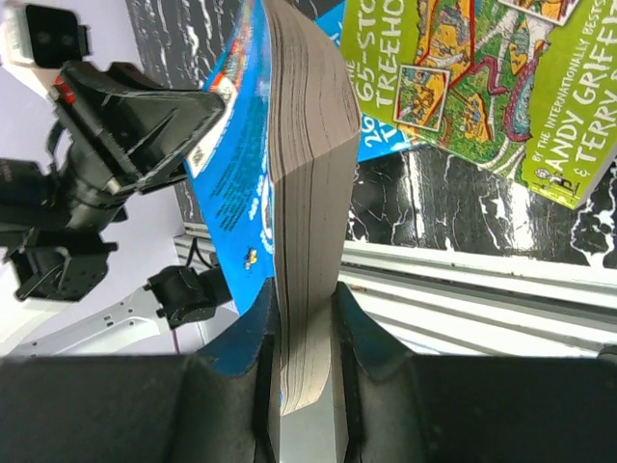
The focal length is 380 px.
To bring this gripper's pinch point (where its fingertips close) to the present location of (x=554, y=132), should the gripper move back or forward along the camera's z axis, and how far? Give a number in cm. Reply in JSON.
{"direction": "forward", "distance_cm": 5.1}

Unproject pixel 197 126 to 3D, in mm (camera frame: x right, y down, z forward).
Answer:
(-74, -70, 243)

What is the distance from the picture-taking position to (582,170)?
19.6cm

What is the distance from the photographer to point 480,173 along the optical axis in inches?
11.22

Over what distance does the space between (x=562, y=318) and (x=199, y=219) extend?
0.618m

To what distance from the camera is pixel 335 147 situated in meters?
0.104

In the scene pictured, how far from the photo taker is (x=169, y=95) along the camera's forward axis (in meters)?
0.244

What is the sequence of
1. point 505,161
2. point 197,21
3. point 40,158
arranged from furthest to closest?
point 40,158 → point 197,21 → point 505,161

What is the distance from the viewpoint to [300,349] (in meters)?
0.136

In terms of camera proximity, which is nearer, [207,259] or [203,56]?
[203,56]

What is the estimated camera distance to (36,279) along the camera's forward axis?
0.340m

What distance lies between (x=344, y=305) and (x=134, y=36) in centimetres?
80.6

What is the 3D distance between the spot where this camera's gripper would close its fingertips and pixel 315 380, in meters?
0.040

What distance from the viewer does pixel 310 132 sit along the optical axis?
104 mm

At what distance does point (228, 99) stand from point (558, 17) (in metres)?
0.178

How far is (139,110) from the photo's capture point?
254 millimetres

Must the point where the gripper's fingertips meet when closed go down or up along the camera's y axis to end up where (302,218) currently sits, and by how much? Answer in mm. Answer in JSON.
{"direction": "up", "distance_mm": 24}

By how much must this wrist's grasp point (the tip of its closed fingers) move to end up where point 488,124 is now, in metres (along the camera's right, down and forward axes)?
(0.107, -0.086, 0.076)

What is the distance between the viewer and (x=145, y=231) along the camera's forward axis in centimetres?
84.5

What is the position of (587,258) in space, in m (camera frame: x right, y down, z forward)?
(0.182, 0.015, 0.246)

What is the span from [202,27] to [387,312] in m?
0.452

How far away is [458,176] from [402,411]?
0.280 metres

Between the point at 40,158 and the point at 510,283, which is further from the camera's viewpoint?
the point at 40,158

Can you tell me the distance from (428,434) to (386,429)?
0.021 meters

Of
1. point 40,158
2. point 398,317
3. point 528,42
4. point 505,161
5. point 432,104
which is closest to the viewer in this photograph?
point 528,42

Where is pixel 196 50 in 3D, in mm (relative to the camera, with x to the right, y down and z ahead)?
(-171, -272, 552)

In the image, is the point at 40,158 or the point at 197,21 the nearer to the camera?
the point at 197,21
